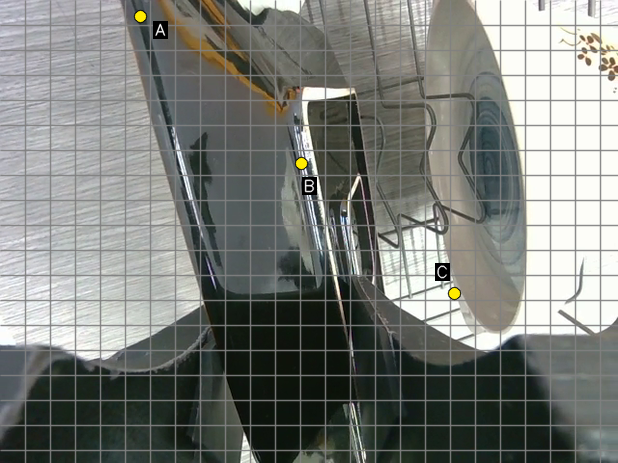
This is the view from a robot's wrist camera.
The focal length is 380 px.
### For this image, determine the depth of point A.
About 7.1 cm.

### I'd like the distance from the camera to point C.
About 35.6 cm.

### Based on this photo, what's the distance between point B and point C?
About 31.2 cm.

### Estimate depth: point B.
About 8.6 cm.

